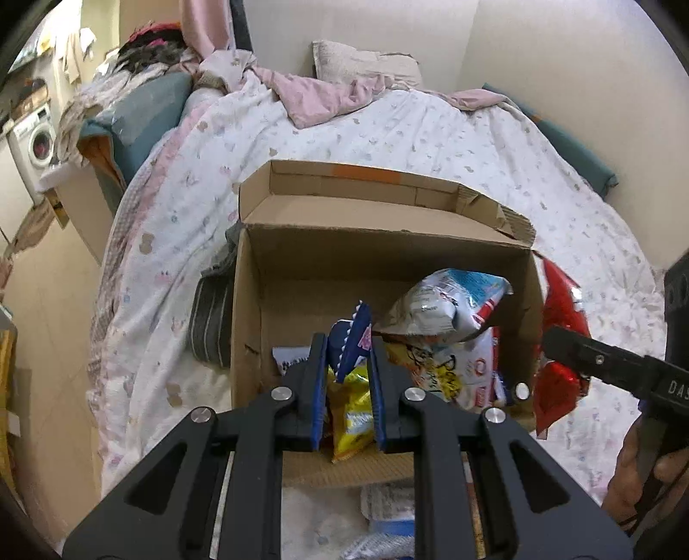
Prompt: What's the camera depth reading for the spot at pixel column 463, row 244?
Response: Seen from the camera, the spot at pixel column 463, row 244 lies at a depth of 22.0 centimeters.

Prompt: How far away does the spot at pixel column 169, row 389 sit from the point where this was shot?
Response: The image puts the spot at pixel column 169, row 389 at a depth of 21.8 centimeters.

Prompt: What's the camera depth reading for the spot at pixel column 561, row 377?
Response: The spot at pixel column 561, row 377 has a depth from the camera of 10.0 centimeters.

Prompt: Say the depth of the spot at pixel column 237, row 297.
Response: The spot at pixel column 237, row 297 appears at a camera distance of 16.2 centimeters.

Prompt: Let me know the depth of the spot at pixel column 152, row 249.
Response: The distance between the lens and the spot at pixel column 152, row 249 is 27.1 centimeters.

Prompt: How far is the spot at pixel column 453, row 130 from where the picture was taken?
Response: Looking through the camera, the spot at pixel column 453, row 130 is about 71.1 centimeters away.

